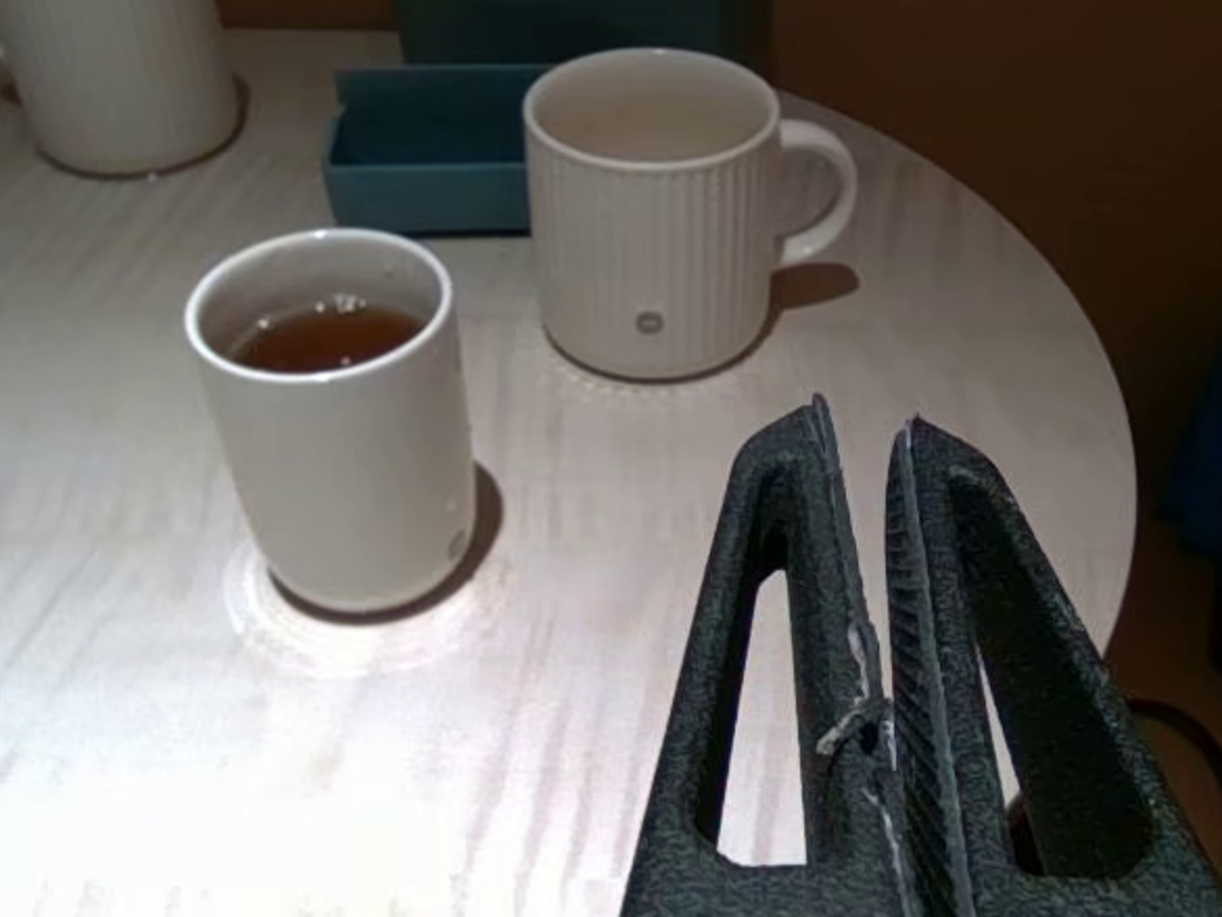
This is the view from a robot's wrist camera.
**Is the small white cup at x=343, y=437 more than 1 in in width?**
Yes.

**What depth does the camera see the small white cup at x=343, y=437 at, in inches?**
Depth: 14.8 in.

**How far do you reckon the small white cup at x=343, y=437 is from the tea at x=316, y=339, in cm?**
Looks like 3.6 cm.

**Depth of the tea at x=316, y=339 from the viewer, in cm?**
About 39.0 cm from the camera.

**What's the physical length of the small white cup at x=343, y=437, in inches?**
close to 4.6 in

